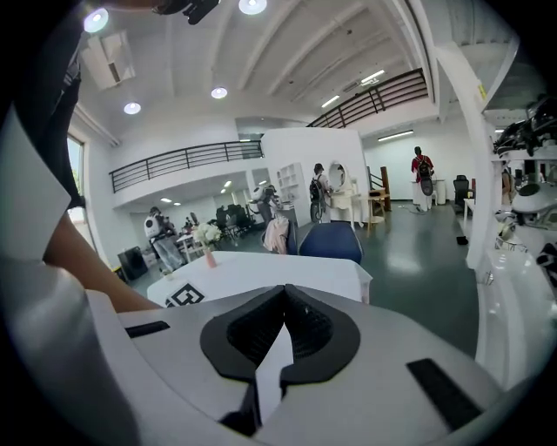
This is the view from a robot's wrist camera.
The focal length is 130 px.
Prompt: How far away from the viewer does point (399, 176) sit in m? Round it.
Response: 3.3 m.

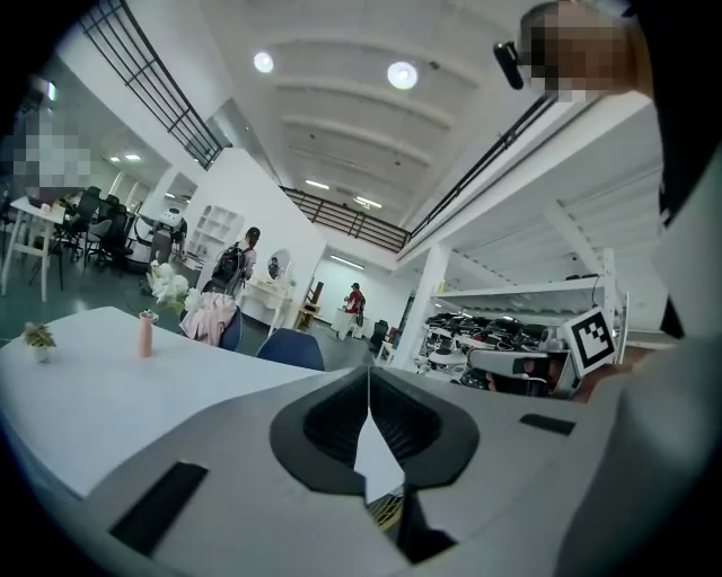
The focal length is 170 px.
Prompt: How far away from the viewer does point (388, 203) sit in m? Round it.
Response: 7.4 m.

